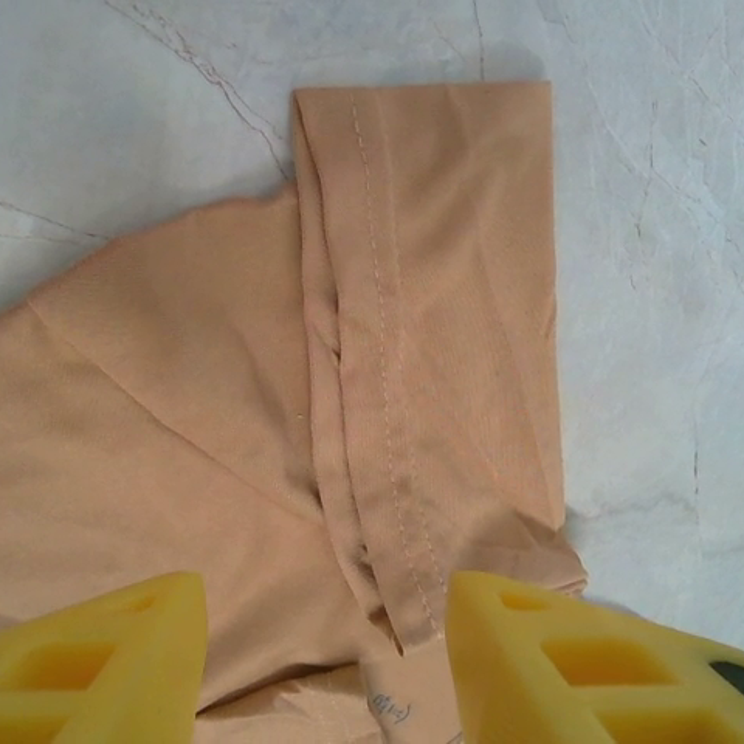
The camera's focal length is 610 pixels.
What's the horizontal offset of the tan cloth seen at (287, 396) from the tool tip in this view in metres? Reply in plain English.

To be in line with the tan cloth, the fingertips should slide 0.009 m to the left.

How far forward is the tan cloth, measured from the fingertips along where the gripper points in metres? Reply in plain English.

The forward offset of the tan cloth from the gripper's fingertips along the tool axis is 0.066 m.

